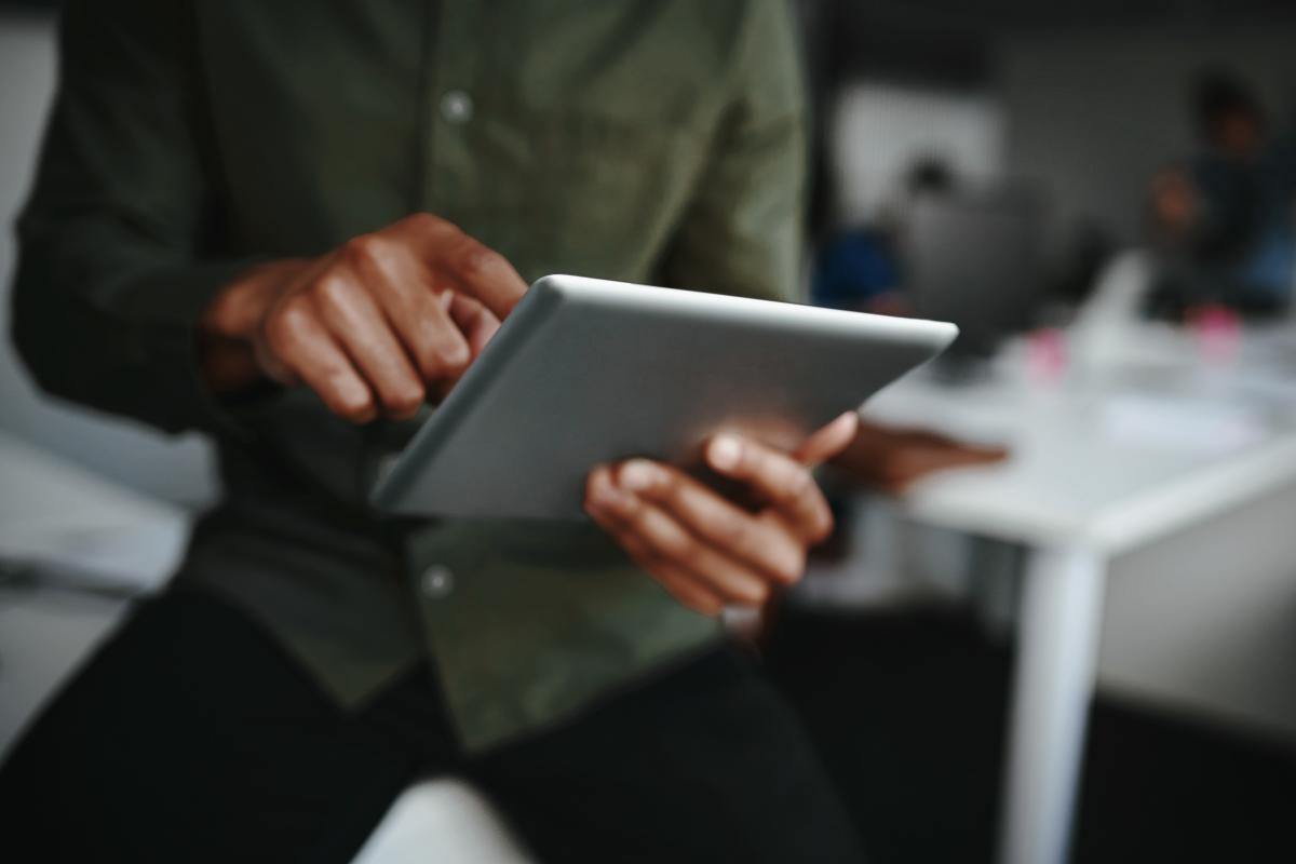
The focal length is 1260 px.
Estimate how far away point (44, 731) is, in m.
0.652
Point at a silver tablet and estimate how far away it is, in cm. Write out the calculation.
Pixel: (637, 390)
Edges: (378, 483), (954, 328)
Span in the image = √((954 - 378)² + (483 - 328)²) = 596 px
Real span ≈ 25.0 cm
Depth = focal length × real span / span in the image = 1260 × 25.0 / 596 = 52.9 cm
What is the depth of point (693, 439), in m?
0.573
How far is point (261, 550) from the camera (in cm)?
72.4
